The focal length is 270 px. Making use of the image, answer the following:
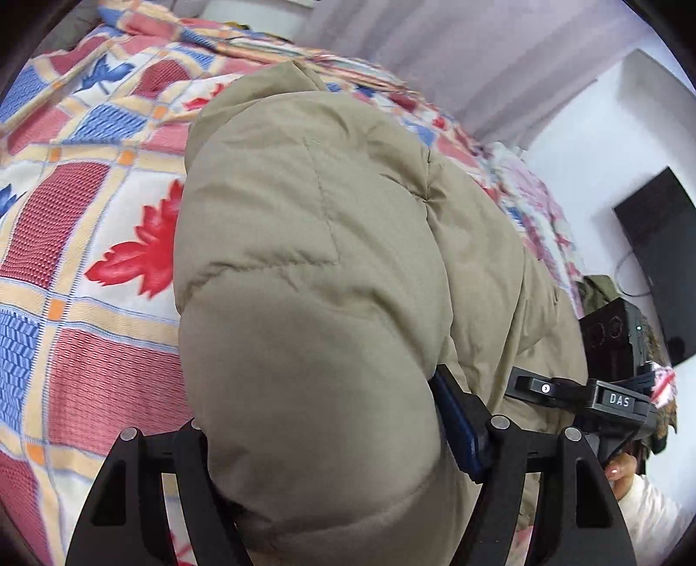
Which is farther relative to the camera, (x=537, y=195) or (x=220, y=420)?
(x=537, y=195)

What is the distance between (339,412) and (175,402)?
6.55 inches

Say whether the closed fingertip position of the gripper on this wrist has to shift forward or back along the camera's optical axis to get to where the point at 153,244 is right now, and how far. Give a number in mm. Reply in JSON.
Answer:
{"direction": "forward", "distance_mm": 67}

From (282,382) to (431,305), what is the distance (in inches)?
2.21

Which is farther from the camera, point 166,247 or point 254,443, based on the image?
point 166,247

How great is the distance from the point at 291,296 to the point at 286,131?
0.228ft

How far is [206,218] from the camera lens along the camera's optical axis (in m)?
0.08

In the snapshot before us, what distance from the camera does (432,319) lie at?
91 mm

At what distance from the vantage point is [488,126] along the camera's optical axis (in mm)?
843

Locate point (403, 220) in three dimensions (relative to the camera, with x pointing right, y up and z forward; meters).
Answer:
(0.020, 0.030, 0.099)

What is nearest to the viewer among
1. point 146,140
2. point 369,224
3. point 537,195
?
point 369,224

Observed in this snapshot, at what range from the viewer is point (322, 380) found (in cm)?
7.0

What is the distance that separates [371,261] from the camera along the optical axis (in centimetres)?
8.3

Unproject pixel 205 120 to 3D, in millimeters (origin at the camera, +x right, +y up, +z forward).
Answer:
(-78, 95, 105)

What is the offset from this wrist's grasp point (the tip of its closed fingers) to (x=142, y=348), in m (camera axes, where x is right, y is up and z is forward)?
(-0.163, -0.004, 0.032)

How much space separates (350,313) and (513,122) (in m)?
1.23

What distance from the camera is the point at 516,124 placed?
795 millimetres

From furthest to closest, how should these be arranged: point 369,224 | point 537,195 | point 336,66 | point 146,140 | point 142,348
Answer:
point 537,195 → point 336,66 → point 146,140 → point 142,348 → point 369,224

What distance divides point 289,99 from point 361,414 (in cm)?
13.4

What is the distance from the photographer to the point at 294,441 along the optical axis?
0.07 meters

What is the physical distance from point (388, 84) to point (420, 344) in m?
0.76

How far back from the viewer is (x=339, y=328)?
0.07 meters

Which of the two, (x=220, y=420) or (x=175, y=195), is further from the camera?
(x=175, y=195)

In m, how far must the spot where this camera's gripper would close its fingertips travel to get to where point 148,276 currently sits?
0.20

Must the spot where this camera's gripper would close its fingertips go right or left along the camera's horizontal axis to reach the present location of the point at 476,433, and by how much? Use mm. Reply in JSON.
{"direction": "right", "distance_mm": 37}

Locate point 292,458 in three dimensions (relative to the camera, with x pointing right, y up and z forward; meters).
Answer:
(-0.016, -0.044, 0.064)

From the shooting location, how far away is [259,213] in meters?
0.08
